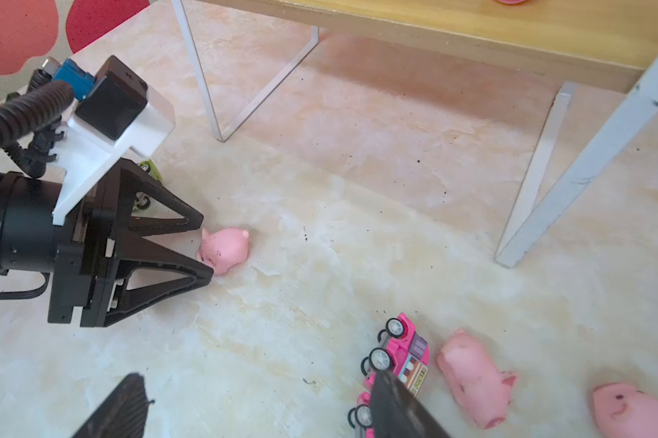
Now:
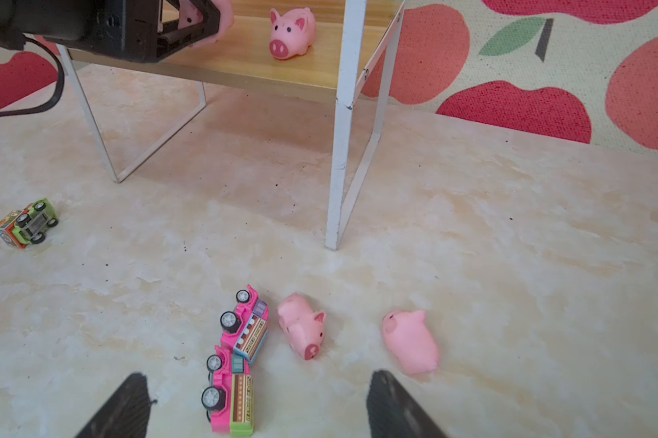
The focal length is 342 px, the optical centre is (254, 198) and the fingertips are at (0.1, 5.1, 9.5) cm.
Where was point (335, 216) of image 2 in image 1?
[520, 223]
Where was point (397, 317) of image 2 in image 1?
[629, 399]
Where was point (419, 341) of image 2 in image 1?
out of view
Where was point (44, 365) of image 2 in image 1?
[162, 358]
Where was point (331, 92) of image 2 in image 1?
[625, 73]
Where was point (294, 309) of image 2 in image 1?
[472, 362]
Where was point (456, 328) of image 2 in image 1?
out of view
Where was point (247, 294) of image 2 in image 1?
[402, 325]
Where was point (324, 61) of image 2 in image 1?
[595, 9]
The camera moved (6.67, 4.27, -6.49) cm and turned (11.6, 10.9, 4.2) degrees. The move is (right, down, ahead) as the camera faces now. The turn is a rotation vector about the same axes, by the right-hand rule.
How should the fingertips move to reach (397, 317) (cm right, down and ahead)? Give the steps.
In image 1: (629, 399)
Lens distortion: small
Without the rotation = (629, 399) rotated by (-11.6, -10.9, -4.2) degrees = (559, 431)
Parallax in x = 559 - 397 = 162 px
Pixels from centre = 559 - 254 = 305 px
Depth = (focal length · move right - pixels from centre · move ahead) / parallax = (342 · 6.67 - 305 · (-6.49)) / 162 = (2281.14 - (-1979.45)) / 162 = 4260.59 / 162 = 26.3 cm
Right of the camera ≈ 11.0 cm
Down from the camera ≈ 8.6 cm
From the fingertips = (right, down, depth) - fingertips = (11.0, 8.6, 26.3) - (0.1, 5.1, 9.5) = (10.9, 3.5, 16.8) cm
Between the fingers? no
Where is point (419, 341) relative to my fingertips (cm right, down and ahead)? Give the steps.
In image 1: out of view, so can't triangulate
Depth by eye ≈ 24.9 cm
Right of the camera ≈ 12.0 cm
Down from the camera ≈ 9.8 cm
From the fingertips = (right, down, depth) - fingertips = (12.0, 9.8, 24.9) - (0.1, 5.1, 9.5) = (11.9, 4.7, 15.4) cm
Between the fingers? no
